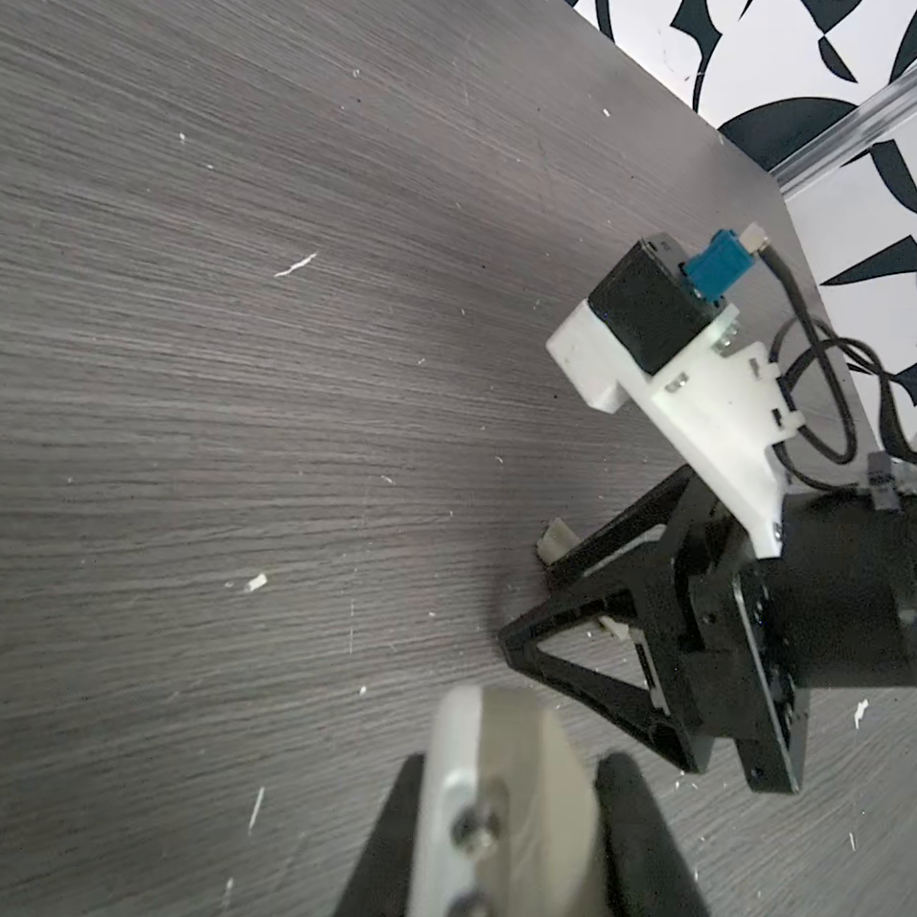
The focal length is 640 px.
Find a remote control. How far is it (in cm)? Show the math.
Location: (506, 836)
Opposite edges: (411, 857), (606, 857)
Size in the image = 606 − 411 = 195 px
Real size ≈ 2.1 cm
Depth = focal length × real size ÷ size in the image = 640 × 2.1 ÷ 195 = 6.9 cm
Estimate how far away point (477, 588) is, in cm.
25.6
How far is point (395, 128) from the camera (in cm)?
32.4
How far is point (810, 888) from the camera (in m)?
0.333
